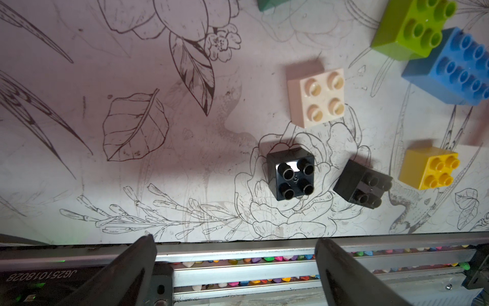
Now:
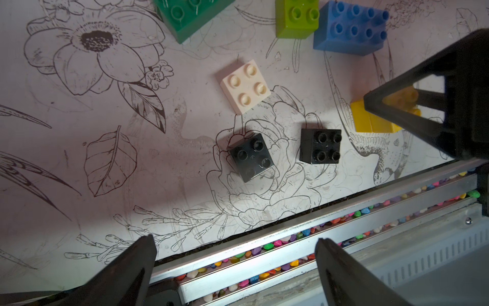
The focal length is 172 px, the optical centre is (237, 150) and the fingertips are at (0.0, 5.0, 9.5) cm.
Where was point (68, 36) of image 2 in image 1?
out of view
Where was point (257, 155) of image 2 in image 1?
[300, 177]
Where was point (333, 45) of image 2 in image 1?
[427, 82]
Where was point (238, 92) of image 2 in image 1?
[311, 102]
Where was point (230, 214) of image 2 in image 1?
[245, 220]
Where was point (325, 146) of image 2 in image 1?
[370, 189]
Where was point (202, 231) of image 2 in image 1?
[211, 228]
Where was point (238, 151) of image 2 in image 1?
[285, 168]
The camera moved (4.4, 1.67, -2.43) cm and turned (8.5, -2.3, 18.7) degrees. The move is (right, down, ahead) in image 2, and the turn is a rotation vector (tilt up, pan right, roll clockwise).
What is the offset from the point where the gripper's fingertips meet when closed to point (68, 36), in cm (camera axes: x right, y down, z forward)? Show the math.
In image 1: out of view, so can't triangulate
Depth ~ 13.2 cm
Right of the camera ~ -13.0 cm
Down from the camera ~ -8.2 cm
Offset = (right, down, depth) - fingertips = (-13.0, -8.2, 13.2) - (0.0, 5.0, 9.5) = (-13.0, -13.2, 3.7) cm
Between the fingers? no
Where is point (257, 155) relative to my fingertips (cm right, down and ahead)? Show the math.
In image 1: (300, 177)
Lens distortion: small
With the camera's turn undone = (300, 177) rotated by (-8.5, 2.3, -18.7) degrees = (319, 180)
Shift in x = 319 - 257 = 62 px
Pixels from centre = 319 - 237 = 82 px
Depth = (focal length * move right - pixels from centre * move ahead) / shift = (172 * 4.4 - 82 * (-2.43)) / 62 = (756.8 - (-199.26)) / 62 = 956.06 / 62 = 15.4 cm
Right of the camera = (x - centre x) * depth / focal length = (257 - 237) * 15.4 / 172 = 1.8 cm
Down from the camera = (y - centre y) * depth / focal length = (155 - 150) * 15.4 / 172 = 0.4 cm
Offset = (right, down, depth) - fingertips = (1.8, 0.4, 15.4) - (0.0, 5.0, 9.5) = (1.8, -4.6, 5.9) cm
Between the fingers? no
